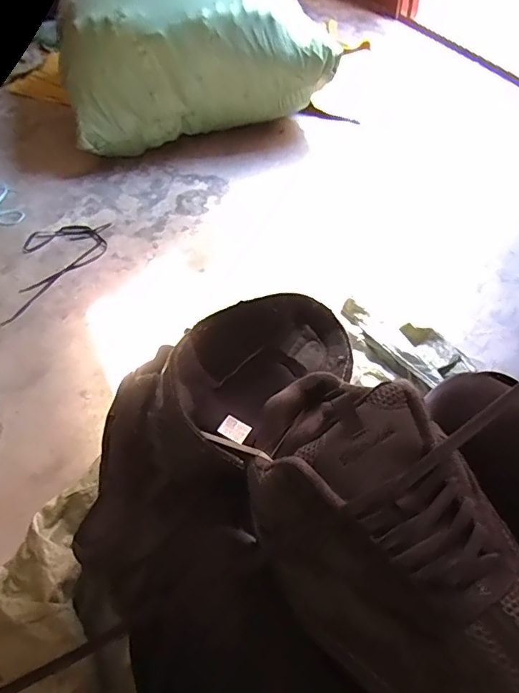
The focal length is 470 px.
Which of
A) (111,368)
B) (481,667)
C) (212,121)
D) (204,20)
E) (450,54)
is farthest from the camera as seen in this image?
(450,54)

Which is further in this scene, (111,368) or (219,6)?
(219,6)

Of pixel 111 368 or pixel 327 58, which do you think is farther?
pixel 327 58

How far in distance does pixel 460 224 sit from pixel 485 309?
0.392 m

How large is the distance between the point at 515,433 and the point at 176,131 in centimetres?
136.5

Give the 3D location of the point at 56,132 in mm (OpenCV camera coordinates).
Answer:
(-647, -680, 1560)

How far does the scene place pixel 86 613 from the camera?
0.650m

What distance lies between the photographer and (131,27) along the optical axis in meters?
1.200

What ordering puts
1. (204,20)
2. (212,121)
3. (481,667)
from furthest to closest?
(212,121)
(204,20)
(481,667)

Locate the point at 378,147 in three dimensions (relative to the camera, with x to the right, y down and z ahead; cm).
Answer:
(36.4, -60.4, 146.4)

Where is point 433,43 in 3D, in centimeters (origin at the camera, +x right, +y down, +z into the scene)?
(64.7, -111.8, 178.8)

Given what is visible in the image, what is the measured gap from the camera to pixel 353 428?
26.7 centimetres

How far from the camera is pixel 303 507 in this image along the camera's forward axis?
266 millimetres

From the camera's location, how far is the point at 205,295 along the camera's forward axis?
1140 millimetres

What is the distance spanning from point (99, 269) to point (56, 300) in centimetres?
13.5

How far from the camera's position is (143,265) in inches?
46.22

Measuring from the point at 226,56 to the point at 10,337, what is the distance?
2.979ft

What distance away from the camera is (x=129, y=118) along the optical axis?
4.461 ft

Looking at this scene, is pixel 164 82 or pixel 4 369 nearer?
pixel 4 369

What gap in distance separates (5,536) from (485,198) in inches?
52.77

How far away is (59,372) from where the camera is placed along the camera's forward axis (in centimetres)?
99.1

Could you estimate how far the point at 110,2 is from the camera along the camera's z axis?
1252 millimetres

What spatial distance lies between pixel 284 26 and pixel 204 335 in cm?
117.5
